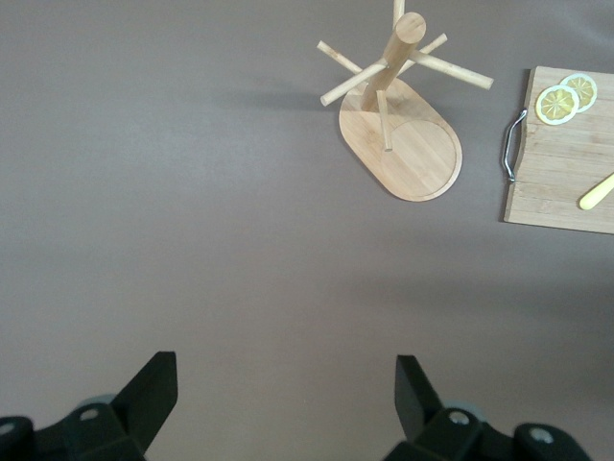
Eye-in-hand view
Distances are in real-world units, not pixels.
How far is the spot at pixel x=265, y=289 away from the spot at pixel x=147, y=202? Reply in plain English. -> The estimated distance from the spot at pixel x=147, y=202 to the spot at pixel x=265, y=289 is 0.244 m.
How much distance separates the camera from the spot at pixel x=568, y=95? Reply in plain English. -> The spot at pixel x=568, y=95 lies at roughly 0.561 m from the camera.
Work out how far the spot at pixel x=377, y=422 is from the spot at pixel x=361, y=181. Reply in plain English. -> A string stretched from the spot at pixel x=377, y=422 to the spot at pixel x=361, y=181 would measure 0.423 m.
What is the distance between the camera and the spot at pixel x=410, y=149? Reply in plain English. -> Relative to the camera, the spot at pixel x=410, y=149 sits at a depth of 0.588 m.
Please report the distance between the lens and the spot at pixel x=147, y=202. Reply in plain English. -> The spot at pixel x=147, y=202 sits 0.615 m from the camera.
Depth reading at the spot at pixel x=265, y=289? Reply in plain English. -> Looking through the camera, the spot at pixel x=265, y=289 is about 0.629 m away.
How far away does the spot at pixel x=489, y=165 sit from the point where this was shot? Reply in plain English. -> The picture puts the spot at pixel x=489, y=165 at a depth of 0.595 m.
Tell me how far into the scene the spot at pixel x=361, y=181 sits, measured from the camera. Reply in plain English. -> The range from the camera to the spot at pixel x=361, y=181 is 0.603 m.
